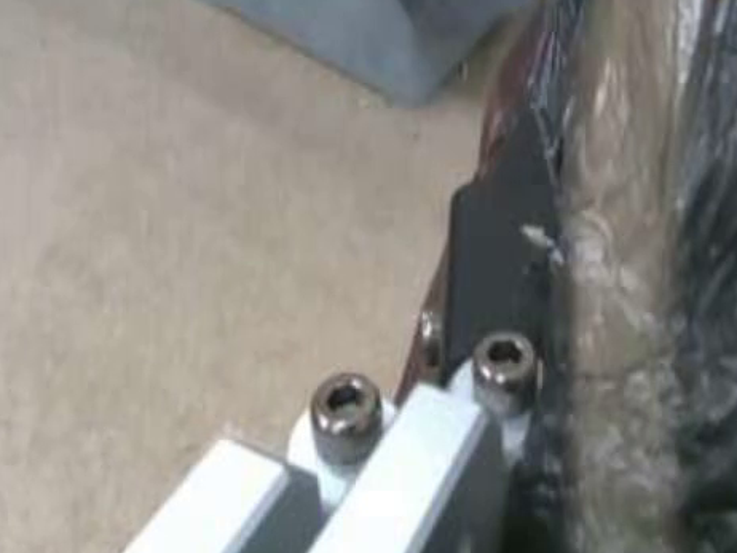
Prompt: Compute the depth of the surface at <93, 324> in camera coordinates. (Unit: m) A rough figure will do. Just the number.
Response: 0.70

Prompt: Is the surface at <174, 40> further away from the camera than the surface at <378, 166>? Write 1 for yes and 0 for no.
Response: 1

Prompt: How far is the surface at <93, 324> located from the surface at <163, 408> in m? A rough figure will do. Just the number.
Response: 0.10

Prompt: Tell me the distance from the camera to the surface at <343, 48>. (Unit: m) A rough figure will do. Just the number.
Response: 0.86

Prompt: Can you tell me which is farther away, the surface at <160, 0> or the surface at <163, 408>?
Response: surface at <160, 0>

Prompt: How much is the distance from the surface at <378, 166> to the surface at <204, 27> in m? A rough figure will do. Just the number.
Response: 0.28

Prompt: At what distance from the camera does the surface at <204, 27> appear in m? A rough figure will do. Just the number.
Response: 0.94

